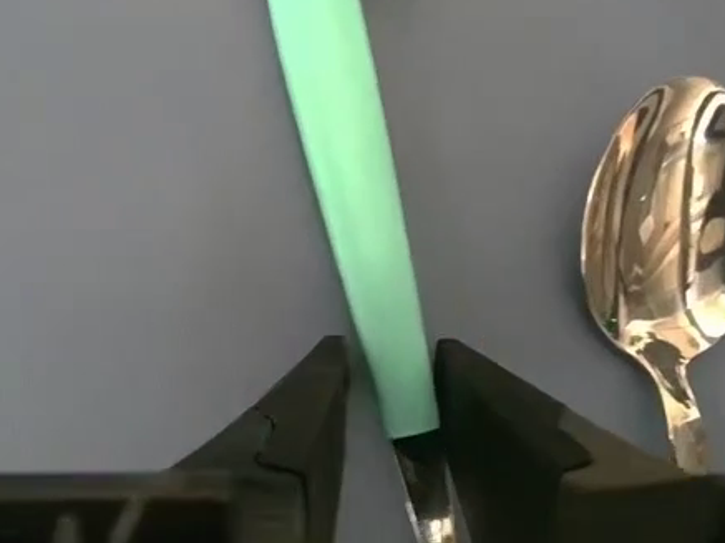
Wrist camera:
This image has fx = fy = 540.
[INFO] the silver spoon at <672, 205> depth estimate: 10.1 centimetres
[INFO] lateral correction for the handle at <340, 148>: left: 1.1 centimetres
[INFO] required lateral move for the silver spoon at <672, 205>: right
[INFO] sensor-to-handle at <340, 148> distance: 9.3 centimetres
